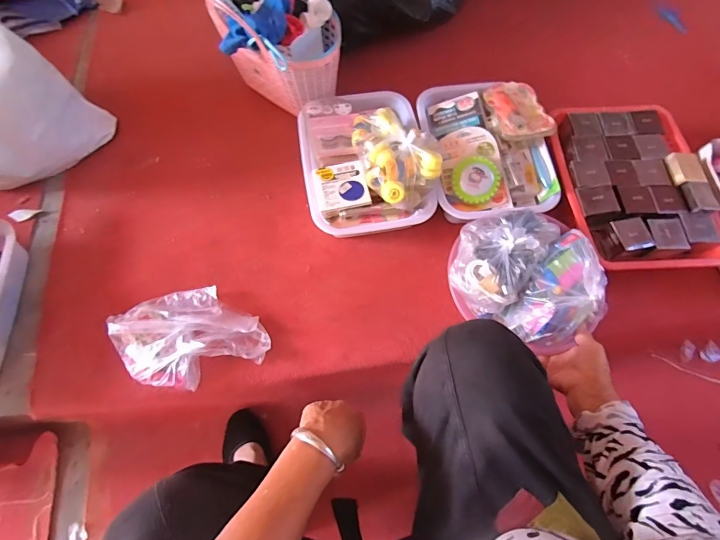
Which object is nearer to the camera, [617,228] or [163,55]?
[617,228]

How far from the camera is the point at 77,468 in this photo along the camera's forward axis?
0.726 metres

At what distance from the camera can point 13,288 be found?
2.055 feet

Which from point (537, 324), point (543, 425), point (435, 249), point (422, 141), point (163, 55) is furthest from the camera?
point (163, 55)

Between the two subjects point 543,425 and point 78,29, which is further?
point 78,29

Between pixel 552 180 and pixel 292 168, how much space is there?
0.467 m

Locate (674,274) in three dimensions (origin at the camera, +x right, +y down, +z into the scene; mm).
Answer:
(667, 9, 820)

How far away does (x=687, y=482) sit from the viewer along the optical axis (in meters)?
0.379

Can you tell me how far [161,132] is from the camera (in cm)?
78.5

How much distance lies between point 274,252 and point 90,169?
42.8 cm

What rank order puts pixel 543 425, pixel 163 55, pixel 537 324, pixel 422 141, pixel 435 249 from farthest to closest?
1. pixel 163 55
2. pixel 435 249
3. pixel 422 141
4. pixel 537 324
5. pixel 543 425

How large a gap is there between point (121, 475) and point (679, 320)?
1185 millimetres

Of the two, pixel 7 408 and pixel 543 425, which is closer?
pixel 543 425

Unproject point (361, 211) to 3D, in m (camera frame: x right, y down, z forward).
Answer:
(0.002, -0.097, 0.634)

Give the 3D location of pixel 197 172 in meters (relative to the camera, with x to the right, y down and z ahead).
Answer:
(-0.321, -0.194, 0.752)

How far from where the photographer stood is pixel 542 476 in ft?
1.184

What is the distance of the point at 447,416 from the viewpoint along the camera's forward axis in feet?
1.295

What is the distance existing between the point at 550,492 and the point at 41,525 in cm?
85.7

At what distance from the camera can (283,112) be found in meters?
0.781

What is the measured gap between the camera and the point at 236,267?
681 millimetres

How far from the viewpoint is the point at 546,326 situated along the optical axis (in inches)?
21.51

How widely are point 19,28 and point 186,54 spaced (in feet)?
1.337

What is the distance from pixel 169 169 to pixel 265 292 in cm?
33.6
